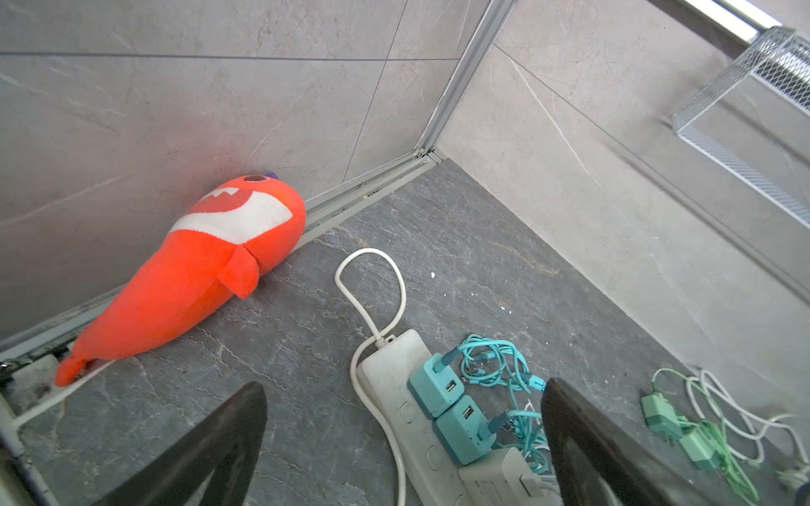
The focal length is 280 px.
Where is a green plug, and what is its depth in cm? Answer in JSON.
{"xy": [659, 412], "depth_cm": 43.6}
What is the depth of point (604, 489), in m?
0.077
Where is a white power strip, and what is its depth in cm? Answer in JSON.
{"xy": [386, 370], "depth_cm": 28.7}
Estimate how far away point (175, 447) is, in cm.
6.5
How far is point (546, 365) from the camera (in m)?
0.428
